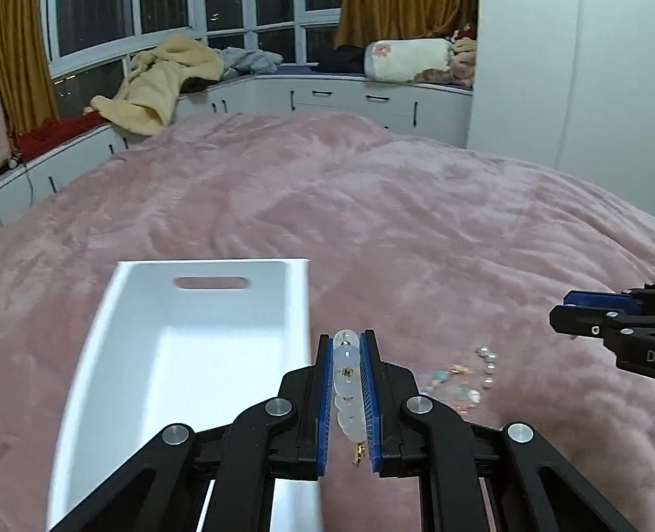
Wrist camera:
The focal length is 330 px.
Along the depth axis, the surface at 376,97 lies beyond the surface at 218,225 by 1.139 m.
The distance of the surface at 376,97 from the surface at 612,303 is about 1.733 m.
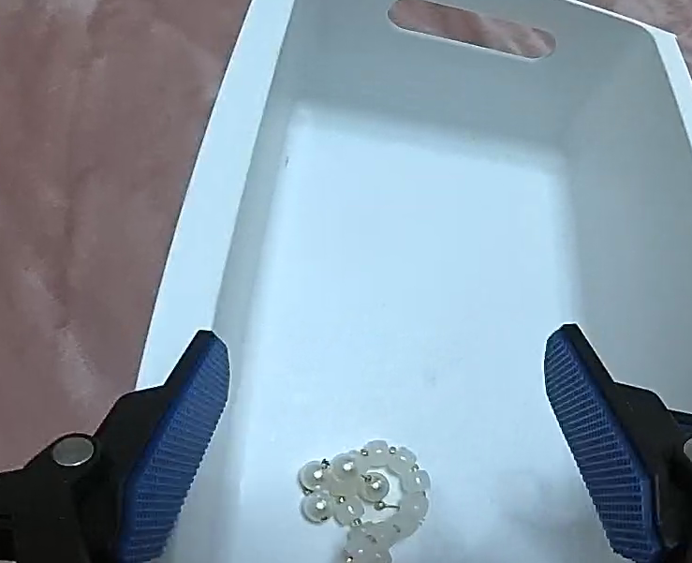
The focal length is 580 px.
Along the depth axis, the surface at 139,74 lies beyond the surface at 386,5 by 0.053 m.
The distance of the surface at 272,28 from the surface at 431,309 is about 0.136 m.
